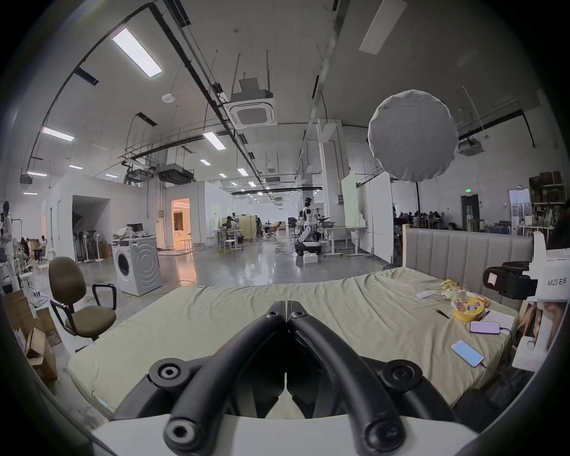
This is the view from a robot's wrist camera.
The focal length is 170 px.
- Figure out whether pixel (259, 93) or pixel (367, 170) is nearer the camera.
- pixel (259, 93)
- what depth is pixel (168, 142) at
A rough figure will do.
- roughly 5.8 m
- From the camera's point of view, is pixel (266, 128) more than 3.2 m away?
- yes
